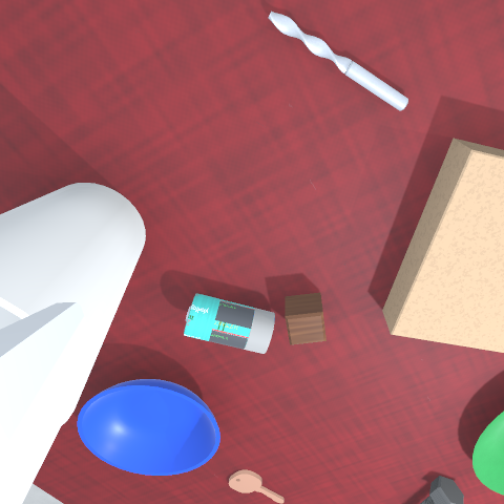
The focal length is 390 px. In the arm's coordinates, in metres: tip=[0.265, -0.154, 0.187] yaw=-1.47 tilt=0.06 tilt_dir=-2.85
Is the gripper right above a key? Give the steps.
Key: at (251, 484)
Going straight down, the gripper lands at: (295, 165)
Offset right in the image ≈ -0.049 m
Offset up in the image ≈ -0.279 m
Image right, in the arm's axes = (cos(yaw), sin(yaw)) = (cos(-1.47), sin(-1.47)) = (0.101, -0.995)
Image up, in the arm's axes = (-sin(yaw), cos(yaw)) = (0.995, 0.101)
Move = offset right × image right + offset up × image up = -0.049 × (0.101, -0.995) + (-0.279) × (0.995, 0.101) = (-0.283, 0.021) m
Goal = tip + move = (0.265, -0.154) + (-0.283, 0.021) = (-0.018, -0.133) m
Length of the move = √((-0.283)² + 0.021²) = 0.284 m
Lined up (within 0.02 m)? 0.284 ≥ 0.02, so no
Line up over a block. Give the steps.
Block: at (305, 318)
Going straight down, the gripper lands at: (295, 165)
Offset right in the image ≈ 0.001 m
Offset up in the image ≈ -0.085 m
Image right, in the arm's axes = (cos(yaw), sin(yaw)) = (cos(-1.47), sin(-1.47)) = (0.101, -0.995)
Image up, in the arm's axes = (-sin(yaw), cos(yaw)) = (0.995, 0.101)
Move = offset right × image right + offset up × image up = 0.001 × (0.101, -0.995) + (-0.085) × (0.995, 0.101) = (-0.084, -0.010) m
Goal = tip + move = (0.265, -0.154) + (-0.084, -0.010) = (0.181, -0.164) m
Length of the move = √((-0.084)² + (-0.010)²) = 0.085 m
Lined up already (within 0.02 m)? 0.085 ≥ 0.02, so no
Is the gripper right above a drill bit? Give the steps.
Drill bit: at (341, 62)
Going straight down, the gripper lands at: (295, 165)
Offset right in the image ≈ 0.023 m
Offset up in the image ≈ 0.049 m
Image right, in the arm's axes = (cos(yaw), sin(yaw)) = (cos(-1.47), sin(-1.47)) = (0.101, -0.995)
Image up, in the arm's axes = (-sin(yaw), cos(yaw)) = (0.995, 0.101)
Move = offset right × image right + offset up × image up = 0.023 × (0.101, -0.995) + 0.049 × (0.995, 0.101) = (0.051, -0.018) m
Goal = tip + move = (0.265, -0.154) + (0.051, -0.018) = (0.316, -0.172) m
Length of the move = √(0.051² + (-0.018)²) = 0.054 m
Lined up (within 0.02 m)? 0.054 ≥ 0.02, so no
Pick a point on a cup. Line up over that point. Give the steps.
Cup: at (53, 260)
Going straight down, the gripper lands at: (295, 165)
Offset right in the image ≈ -0.087 m
Offset up in the image ≈ -0.007 m
Image right, in the arm's axes = (cos(yaw), sin(yaw)) = (cos(-1.47), sin(-1.47)) = (0.101, -0.995)
Image up, in the arm's axes = (-sin(yaw), cos(yaw)) = (0.995, 0.101)
Move = offset right × image right + offset up × image up = -0.087 × (0.101, -0.995) + (-0.007) × (0.995, 0.101) = (-0.016, 0.086) m
Goal = tip + move = (0.265, -0.154) + (-0.016, 0.086) = (0.249, -0.068) m
Length of the move = √((-0.016)² + 0.086²) = 0.087 m
Lined up already (within 0.02 m)? 0.087 ≥ 0.02, so no
